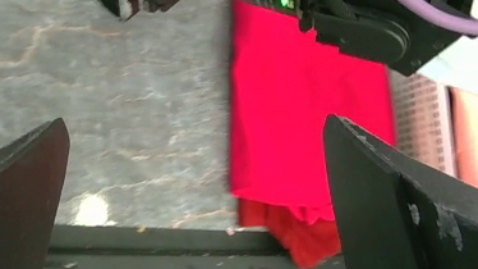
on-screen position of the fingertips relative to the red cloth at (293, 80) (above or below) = Below
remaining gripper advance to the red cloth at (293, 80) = 27cm
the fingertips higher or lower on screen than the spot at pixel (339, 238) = Higher
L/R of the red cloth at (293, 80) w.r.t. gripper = Right
